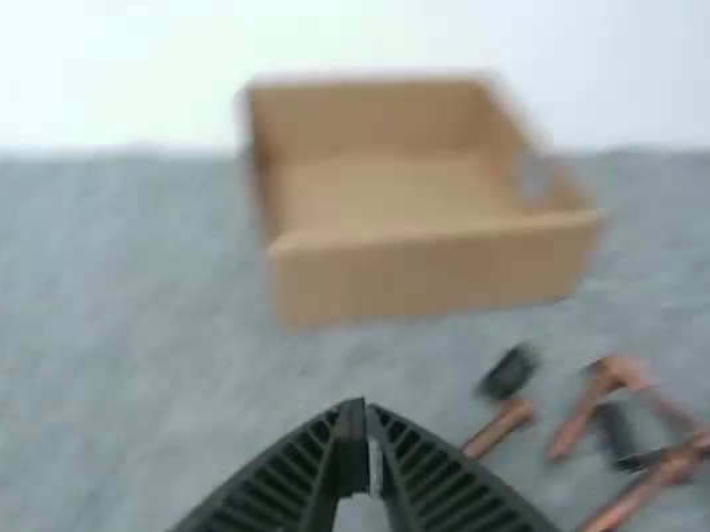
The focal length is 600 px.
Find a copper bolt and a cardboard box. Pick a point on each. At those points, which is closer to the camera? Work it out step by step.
Copper bolt: pixel (515, 414), depth ≈ 30.6 cm
Cardboard box: pixel (409, 202), depth ≈ 44.7 cm
Depths: 30.6 < 44.7
Closer: copper bolt
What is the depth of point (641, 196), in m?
0.487
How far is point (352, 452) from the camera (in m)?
0.114
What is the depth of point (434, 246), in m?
0.321
